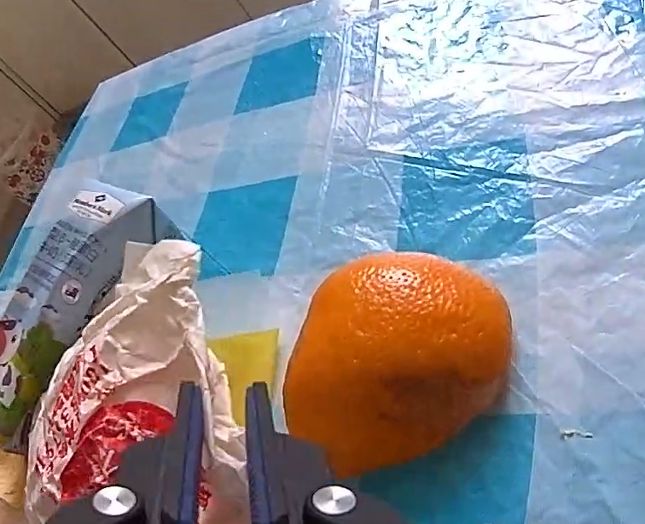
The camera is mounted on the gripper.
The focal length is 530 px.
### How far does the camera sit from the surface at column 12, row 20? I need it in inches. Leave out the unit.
43.4

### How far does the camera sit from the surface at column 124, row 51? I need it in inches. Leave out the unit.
47.7

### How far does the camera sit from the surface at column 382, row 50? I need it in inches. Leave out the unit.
10.9

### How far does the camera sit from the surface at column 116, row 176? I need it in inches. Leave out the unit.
13.1

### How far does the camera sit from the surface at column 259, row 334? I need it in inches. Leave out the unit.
8.2

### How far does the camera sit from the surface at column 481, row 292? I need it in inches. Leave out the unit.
6.2

